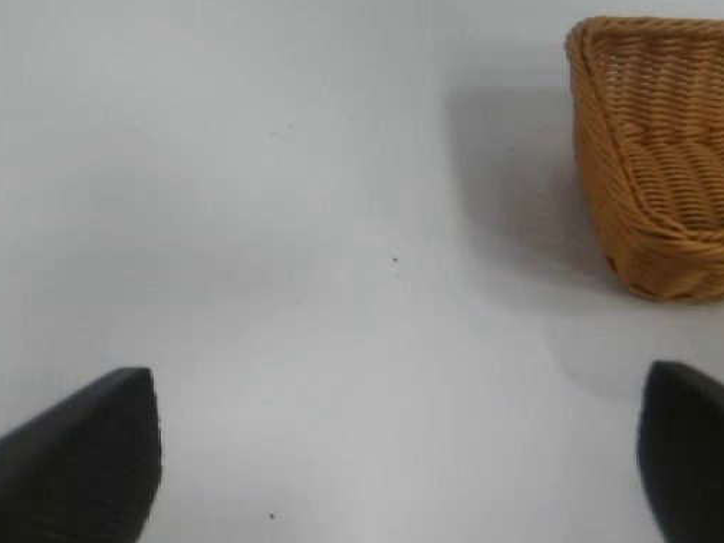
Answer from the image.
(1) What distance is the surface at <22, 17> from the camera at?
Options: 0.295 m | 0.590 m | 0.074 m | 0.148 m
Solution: 0.590 m
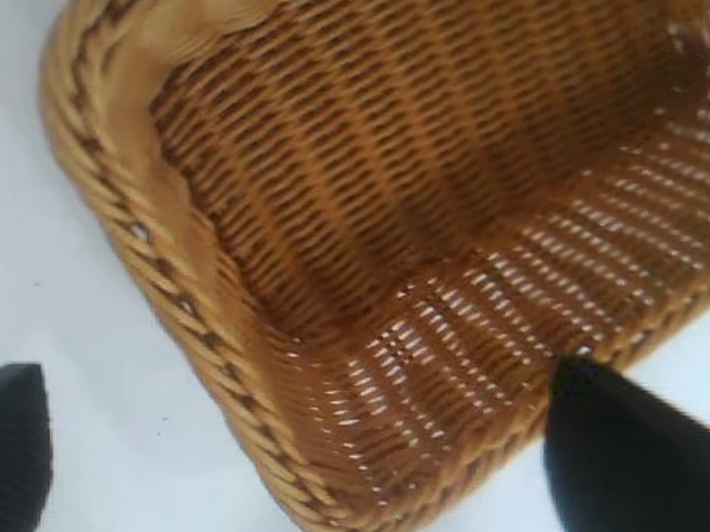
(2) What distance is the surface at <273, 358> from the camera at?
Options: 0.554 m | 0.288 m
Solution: 0.288 m
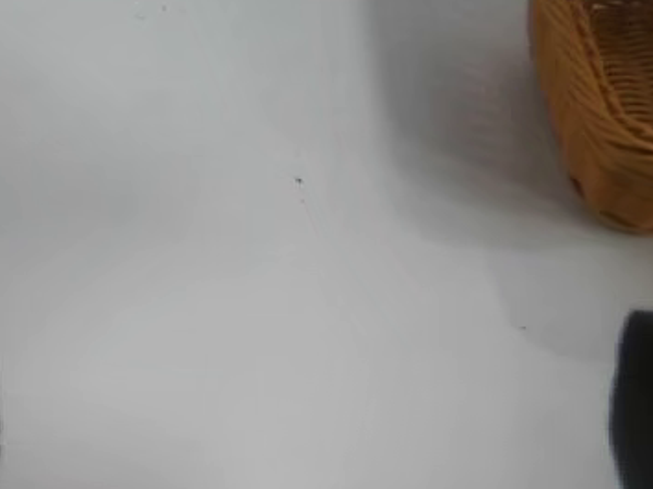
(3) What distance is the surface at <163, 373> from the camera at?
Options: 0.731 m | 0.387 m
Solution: 0.387 m
